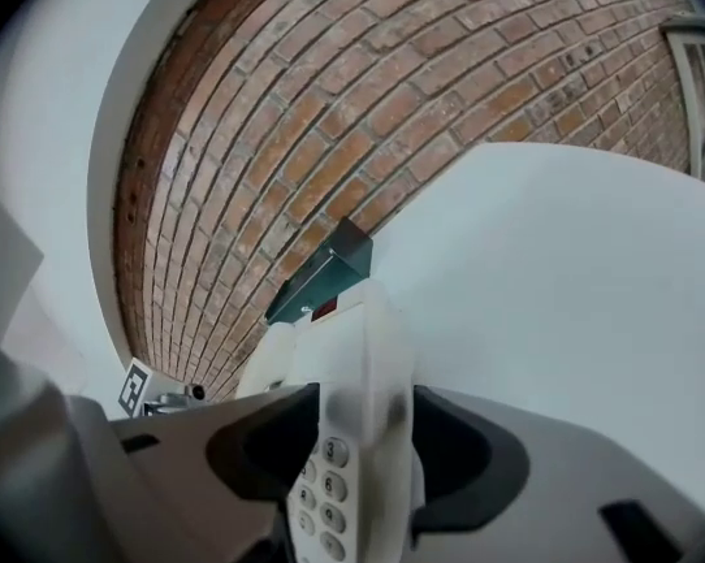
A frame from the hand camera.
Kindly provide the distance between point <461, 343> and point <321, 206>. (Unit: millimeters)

381 mm

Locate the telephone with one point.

<347, 466>

